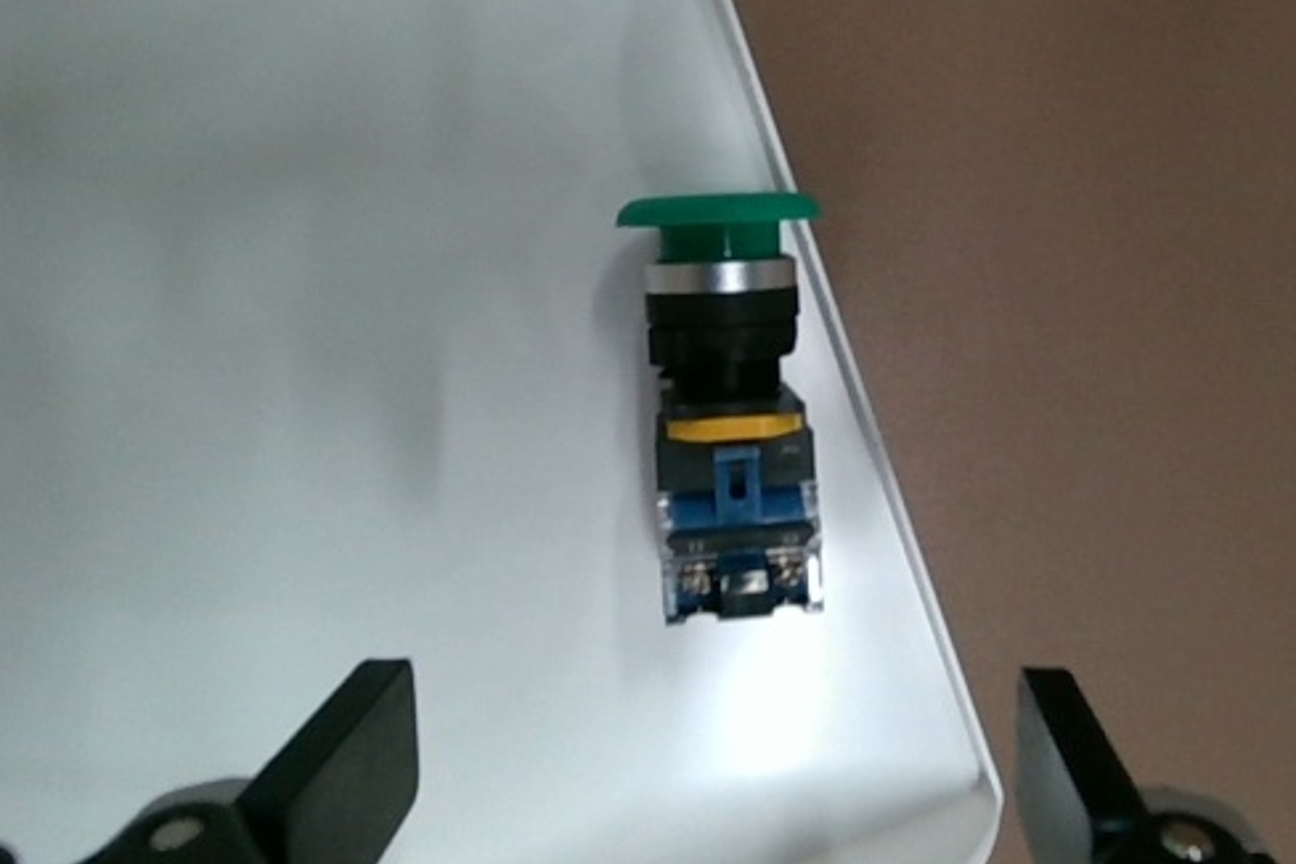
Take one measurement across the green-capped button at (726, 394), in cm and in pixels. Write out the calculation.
Physical size ≈ 7.9 cm
Edges: (717, 194), (737, 618)
Apparent size = sqrt((737 - 717)^2 + (618 - 194)^2) = 424 px
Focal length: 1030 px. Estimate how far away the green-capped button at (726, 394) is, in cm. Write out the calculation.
Depth = focal length * physical size / apparent size = 1030 * 7.9 / 424 = 19.2 cm
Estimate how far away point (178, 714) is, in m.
0.249
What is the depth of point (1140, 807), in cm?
11.5
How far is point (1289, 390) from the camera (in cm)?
30.6
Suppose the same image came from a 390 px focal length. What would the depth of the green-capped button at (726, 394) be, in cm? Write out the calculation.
Depth = focal length * physical size / apparent size = 390 * 7.9 / 424 = 7.3 cm
